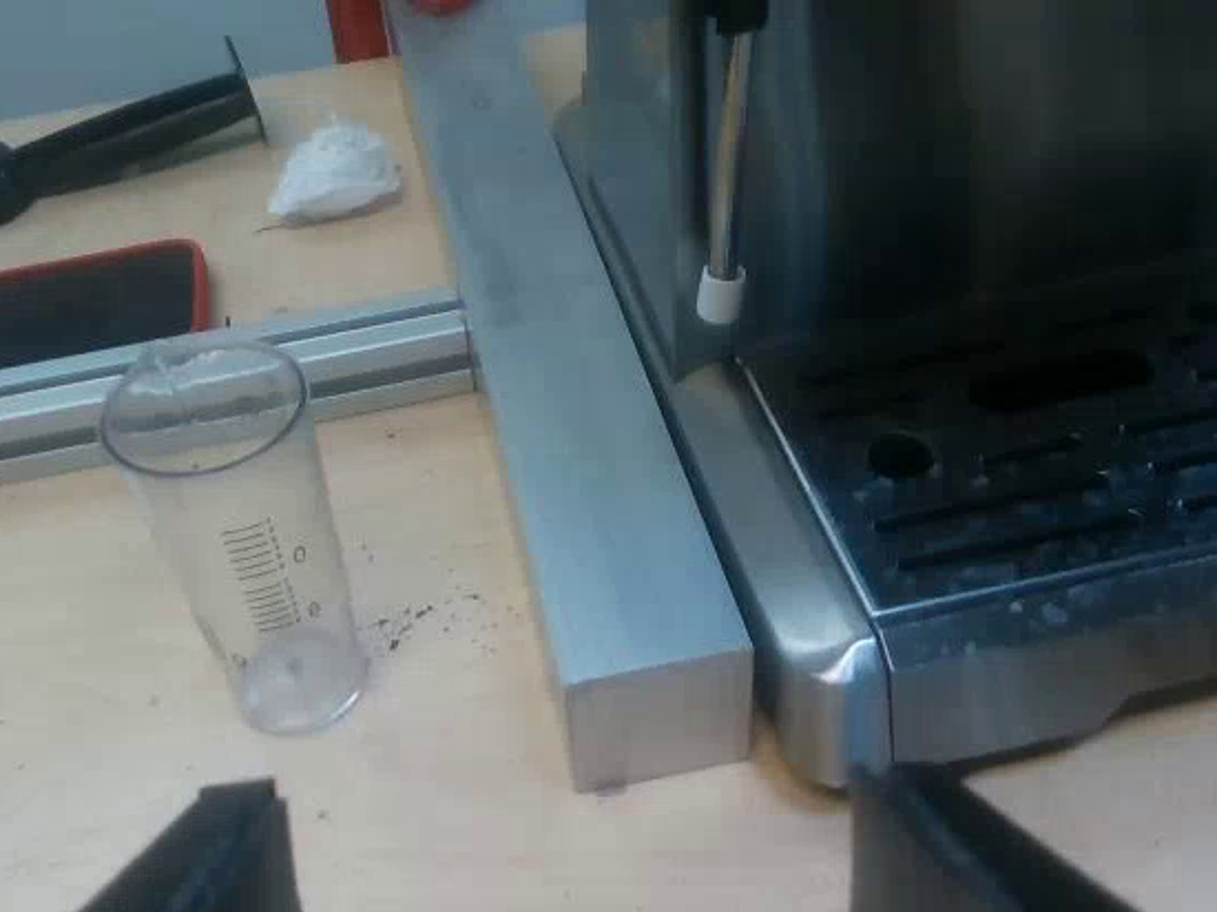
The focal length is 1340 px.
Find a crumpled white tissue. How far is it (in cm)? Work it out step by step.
Location: (333, 171)
Edges: (278, 180), (393, 157)
Span in pixels = sqrt((393 - 278)^2 + (180 - 157)^2) = 117 px
True span ≈ 5.2 cm
Depth = focal length * true span / span in pixels = 1340 * 5.2 / 117 = 59.6 cm
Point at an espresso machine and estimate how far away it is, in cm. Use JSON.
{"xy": [952, 333], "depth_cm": 41.6}
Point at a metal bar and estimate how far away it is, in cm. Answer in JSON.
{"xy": [576, 443], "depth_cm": 40.2}
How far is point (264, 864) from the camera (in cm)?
11.2
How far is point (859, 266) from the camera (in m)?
0.409
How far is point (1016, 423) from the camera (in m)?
0.386
